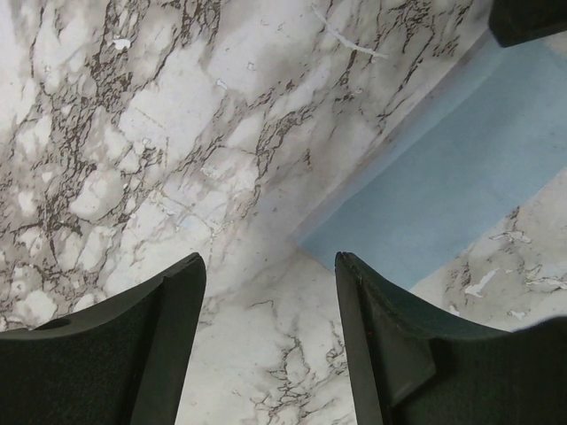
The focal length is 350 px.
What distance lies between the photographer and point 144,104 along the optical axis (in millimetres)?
184

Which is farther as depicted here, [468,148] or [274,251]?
[274,251]

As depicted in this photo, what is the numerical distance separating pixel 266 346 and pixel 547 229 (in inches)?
6.39

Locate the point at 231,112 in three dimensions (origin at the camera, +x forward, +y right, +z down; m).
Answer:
(0.178, -0.028, -0.054)

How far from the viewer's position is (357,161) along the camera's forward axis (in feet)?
0.573

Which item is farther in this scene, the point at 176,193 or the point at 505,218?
the point at 176,193

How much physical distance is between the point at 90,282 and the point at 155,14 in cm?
15.9

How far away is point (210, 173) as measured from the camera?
18.7cm

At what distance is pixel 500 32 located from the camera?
0.128 metres

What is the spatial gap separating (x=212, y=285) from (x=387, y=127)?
0.129 metres

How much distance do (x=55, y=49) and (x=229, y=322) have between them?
179mm

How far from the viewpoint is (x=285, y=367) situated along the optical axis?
0.684 feet

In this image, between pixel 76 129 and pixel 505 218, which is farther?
pixel 76 129

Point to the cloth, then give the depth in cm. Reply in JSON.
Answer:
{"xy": [461, 177], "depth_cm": 16.9}

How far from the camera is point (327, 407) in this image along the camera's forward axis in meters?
0.211

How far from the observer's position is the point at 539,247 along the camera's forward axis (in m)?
0.171

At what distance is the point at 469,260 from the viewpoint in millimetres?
178

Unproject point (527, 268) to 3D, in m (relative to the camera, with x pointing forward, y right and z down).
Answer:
(0.175, 0.122, 0.026)
